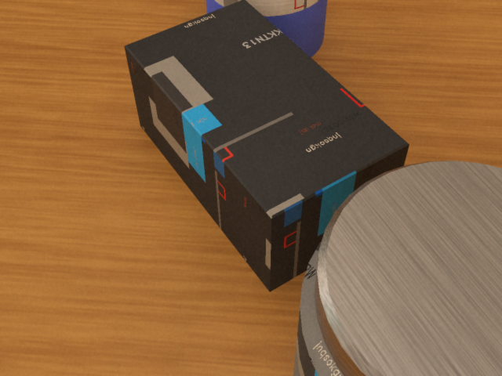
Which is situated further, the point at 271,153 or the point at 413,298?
the point at 271,153

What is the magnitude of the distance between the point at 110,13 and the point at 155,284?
220 millimetres

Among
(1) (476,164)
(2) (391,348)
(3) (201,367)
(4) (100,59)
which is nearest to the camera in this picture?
(2) (391,348)

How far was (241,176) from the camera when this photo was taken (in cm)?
26.4

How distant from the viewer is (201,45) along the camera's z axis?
12.58 inches

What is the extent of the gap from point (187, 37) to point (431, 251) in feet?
0.665

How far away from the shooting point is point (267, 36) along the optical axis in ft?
1.061

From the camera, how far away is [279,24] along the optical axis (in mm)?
370

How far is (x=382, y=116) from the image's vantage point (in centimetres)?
36.8

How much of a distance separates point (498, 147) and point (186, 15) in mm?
220

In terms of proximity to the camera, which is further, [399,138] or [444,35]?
[444,35]

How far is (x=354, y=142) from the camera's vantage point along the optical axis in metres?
0.275

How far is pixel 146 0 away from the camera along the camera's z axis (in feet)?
1.460

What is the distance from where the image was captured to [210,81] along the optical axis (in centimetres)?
30.2

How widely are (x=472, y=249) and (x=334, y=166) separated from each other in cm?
11.0

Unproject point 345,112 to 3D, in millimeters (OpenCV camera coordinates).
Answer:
(43, -34, 287)

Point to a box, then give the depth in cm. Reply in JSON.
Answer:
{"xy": [257, 133], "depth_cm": 27.9}

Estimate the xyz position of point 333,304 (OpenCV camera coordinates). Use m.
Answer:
(0.020, 0.028, 0.152)
